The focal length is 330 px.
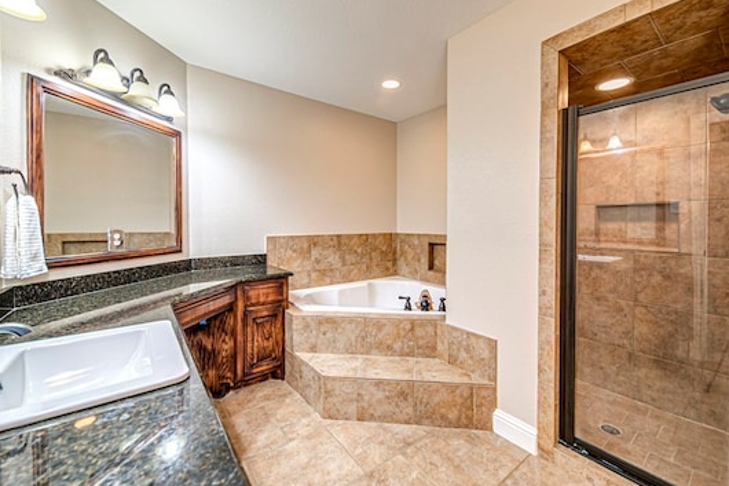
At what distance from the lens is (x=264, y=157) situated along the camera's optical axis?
2.99 metres

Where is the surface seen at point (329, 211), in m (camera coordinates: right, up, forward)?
(-0.34, 0.33, 3.43)

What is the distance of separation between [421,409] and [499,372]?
53 centimetres

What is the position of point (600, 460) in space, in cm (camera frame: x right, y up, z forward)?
(114, -104, 157)

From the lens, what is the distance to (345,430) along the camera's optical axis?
2.07 meters

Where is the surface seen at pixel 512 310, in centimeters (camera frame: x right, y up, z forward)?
(83, -37, 183)

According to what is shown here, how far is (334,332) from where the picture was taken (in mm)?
2486

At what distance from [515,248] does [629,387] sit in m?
1.11

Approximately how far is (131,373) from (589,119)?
222 cm

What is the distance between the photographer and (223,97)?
2.76 meters

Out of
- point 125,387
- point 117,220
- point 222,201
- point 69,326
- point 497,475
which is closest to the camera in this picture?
point 125,387

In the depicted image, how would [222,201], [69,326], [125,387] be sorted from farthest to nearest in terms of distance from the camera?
[222,201] > [69,326] > [125,387]

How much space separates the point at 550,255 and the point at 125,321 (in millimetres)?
1954

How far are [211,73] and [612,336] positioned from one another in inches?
132

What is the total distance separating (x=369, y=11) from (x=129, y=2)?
1.31m

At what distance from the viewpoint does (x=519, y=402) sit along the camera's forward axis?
1833mm

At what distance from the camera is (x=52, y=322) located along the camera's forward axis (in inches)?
57.2

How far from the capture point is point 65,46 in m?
1.81

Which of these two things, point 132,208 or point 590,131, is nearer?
point 590,131

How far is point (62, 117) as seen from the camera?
1844mm

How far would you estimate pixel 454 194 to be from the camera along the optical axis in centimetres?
213

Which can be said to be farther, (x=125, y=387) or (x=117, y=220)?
(x=117, y=220)

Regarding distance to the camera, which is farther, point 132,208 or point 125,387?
point 132,208
